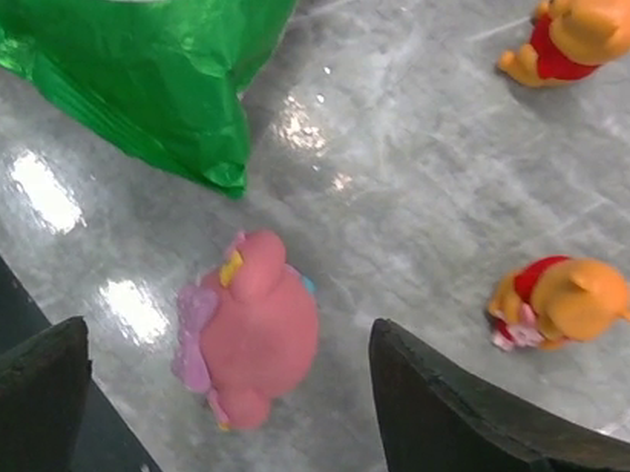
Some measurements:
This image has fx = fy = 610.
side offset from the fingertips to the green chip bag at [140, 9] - left by 2.3 centimetres
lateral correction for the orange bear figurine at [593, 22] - right
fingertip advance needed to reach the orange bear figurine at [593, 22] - 8.5 centimetres
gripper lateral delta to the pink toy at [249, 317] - right by 0.5 centimetres
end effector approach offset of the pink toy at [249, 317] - 1.3 centimetres
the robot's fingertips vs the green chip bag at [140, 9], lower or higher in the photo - lower
